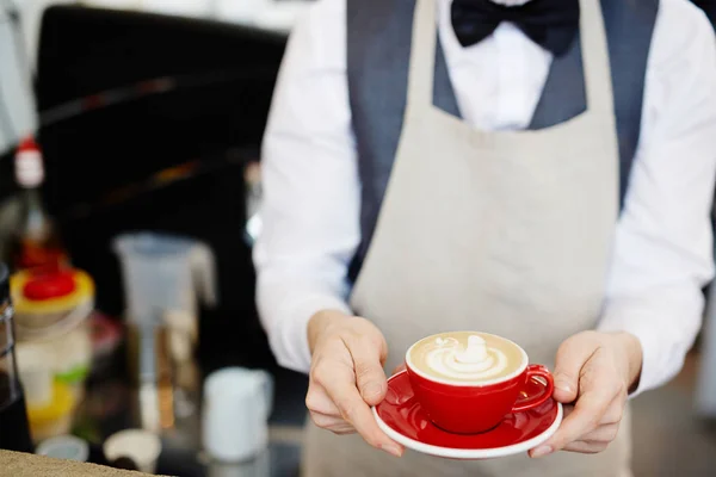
What length does the yellow container lid at 50,291 have?
[1] 0.10 m [2] 0.01 m [3] 0.05 m [4] 0.03 m
[1]
In this image, is the red coffee cup at 480,396 narrower than 0.08 m?
[1] No [2] Yes
[1]
Compare the depth of the small white cup at 236,413 and the red saucer. Which is farther?
[1] the small white cup [2] the red saucer
[1]
Find the bigger object: the red saucer or the small white cup at 236,413.
[1] the red saucer [2] the small white cup
[1]
What's the minimum gripper opening that fits around the plastic container at 56,322?
[1] 0.02 m [2] 0.10 m [3] 0.04 m
[2]
depth from camera for the red coffee cup at 480,396
[1] 1.93 m [2] 3.64 m [3] 1.02 m
[3]
Find the distance between the plastic container at 56,322 and the camera.
[1] 0.41 m [2] 1.03 m [3] 1.63 m [4] 0.65 m
[3]
